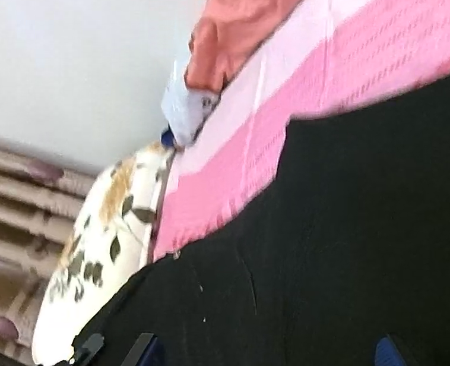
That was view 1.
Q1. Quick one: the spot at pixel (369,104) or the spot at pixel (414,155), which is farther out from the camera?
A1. The spot at pixel (369,104)

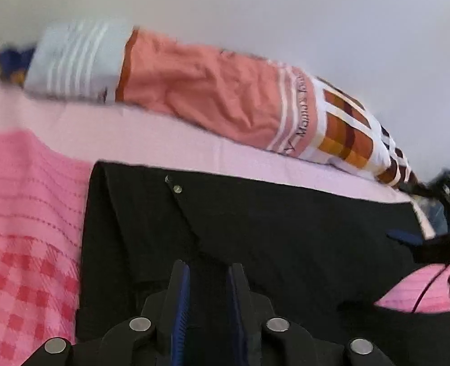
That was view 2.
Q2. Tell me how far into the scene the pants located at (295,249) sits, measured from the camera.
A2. 33.1 cm

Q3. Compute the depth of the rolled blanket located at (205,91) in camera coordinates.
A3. 42.9 cm

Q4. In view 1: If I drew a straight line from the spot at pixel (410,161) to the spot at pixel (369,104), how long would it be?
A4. 5.8 cm

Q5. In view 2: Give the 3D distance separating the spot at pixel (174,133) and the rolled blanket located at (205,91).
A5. 8.4 cm

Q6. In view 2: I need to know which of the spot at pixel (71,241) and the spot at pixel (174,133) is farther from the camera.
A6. The spot at pixel (174,133)

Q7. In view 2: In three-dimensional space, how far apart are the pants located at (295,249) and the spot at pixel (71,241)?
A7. 25.5 cm

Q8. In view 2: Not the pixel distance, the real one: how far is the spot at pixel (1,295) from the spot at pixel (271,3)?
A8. 60.7 cm

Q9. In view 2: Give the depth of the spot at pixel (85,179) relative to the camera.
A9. 28.5 cm

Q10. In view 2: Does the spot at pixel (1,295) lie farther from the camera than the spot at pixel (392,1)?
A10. Nope

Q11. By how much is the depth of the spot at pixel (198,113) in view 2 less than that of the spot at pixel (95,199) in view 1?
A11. 53.1 cm

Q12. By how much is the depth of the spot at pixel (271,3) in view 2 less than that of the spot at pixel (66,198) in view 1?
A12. 73.2 cm

